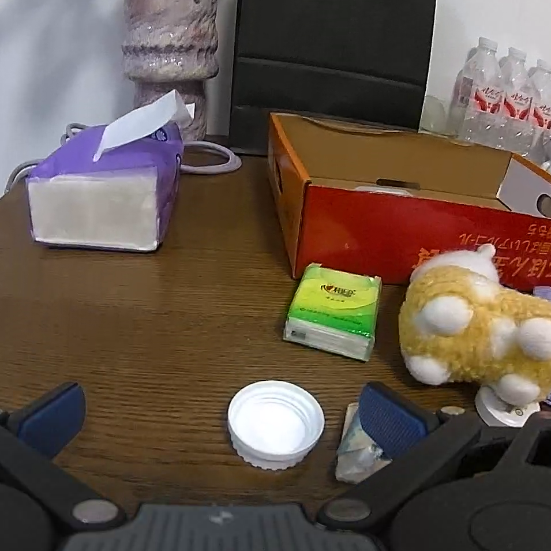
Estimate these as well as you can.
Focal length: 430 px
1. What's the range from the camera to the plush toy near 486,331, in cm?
17.9
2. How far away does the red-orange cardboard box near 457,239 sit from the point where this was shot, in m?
0.271
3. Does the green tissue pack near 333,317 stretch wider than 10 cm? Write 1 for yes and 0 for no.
0
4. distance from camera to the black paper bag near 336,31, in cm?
46.6
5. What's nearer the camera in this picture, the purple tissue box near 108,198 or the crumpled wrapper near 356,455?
crumpled wrapper
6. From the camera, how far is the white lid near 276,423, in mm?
173
